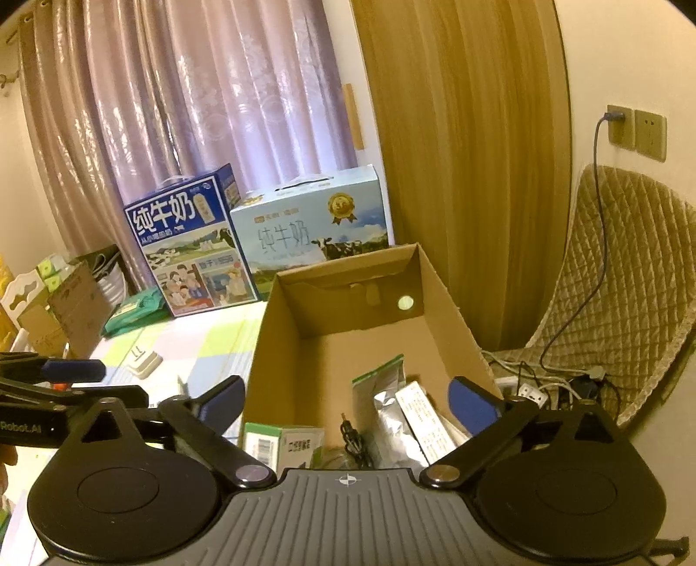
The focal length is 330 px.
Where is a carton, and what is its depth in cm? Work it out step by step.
Pixel: (332, 217)
Endpoints: (243, 252), (382, 199)
Span in pixels = sqrt((382 - 243)^2 + (252 - 199)^2) = 149 px
Actual span: about 27.2 cm
Distance from the camera = focal length * actual span / span in pixels = 330 * 27.2 / 149 = 60.2 cm
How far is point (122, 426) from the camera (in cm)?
6.2
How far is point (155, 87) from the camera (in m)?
1.074
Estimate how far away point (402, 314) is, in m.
0.516
